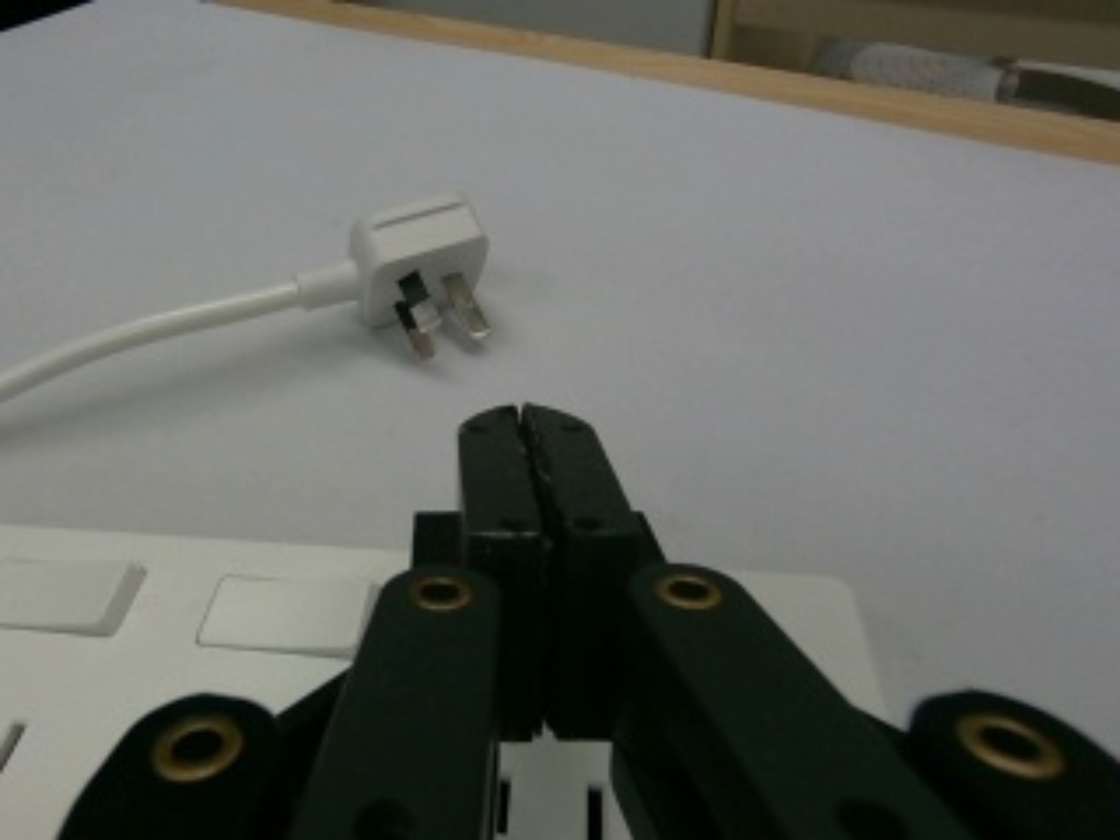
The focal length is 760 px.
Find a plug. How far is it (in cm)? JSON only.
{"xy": [411, 271], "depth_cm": 20.5}
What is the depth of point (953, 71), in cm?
149.3
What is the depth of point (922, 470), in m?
0.17
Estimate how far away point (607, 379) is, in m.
0.20
